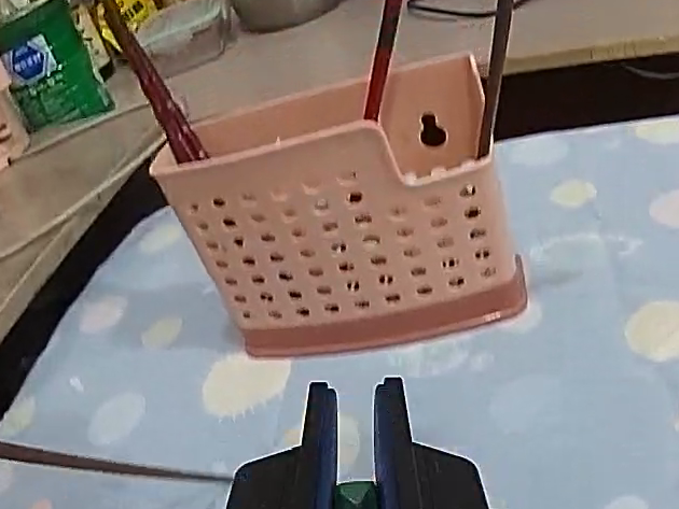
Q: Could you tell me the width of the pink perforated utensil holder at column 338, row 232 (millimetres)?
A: 179 mm
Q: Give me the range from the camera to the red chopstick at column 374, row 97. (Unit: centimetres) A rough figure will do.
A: 32 cm
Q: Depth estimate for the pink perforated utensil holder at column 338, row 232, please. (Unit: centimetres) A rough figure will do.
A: 36 cm
